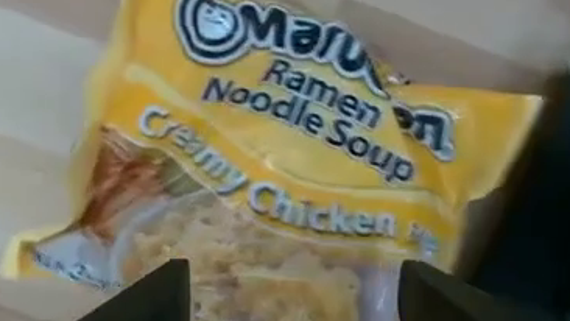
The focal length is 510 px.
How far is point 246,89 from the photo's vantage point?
13.8 centimetres

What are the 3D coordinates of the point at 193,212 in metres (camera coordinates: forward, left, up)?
(0.144, 0.026, -0.015)

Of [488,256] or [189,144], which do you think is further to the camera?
[488,256]

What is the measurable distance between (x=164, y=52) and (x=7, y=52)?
0.076 metres

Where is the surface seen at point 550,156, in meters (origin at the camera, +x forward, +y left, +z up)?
(0.168, -0.085, 0.001)

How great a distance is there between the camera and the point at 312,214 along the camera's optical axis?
14.4 centimetres

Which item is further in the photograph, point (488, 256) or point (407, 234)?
point (488, 256)

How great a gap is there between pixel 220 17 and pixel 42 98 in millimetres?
83

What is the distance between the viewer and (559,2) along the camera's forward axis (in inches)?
6.84

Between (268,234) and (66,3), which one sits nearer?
(268,234)

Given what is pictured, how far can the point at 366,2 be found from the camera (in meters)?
0.173

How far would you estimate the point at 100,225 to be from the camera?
0.471 ft

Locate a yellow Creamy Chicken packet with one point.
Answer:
(276,209)

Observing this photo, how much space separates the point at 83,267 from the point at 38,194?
54 mm

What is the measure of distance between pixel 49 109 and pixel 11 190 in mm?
35

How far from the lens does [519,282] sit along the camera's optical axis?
0.576 feet

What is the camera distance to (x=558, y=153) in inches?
6.60

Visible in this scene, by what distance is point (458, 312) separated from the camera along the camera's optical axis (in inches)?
3.20
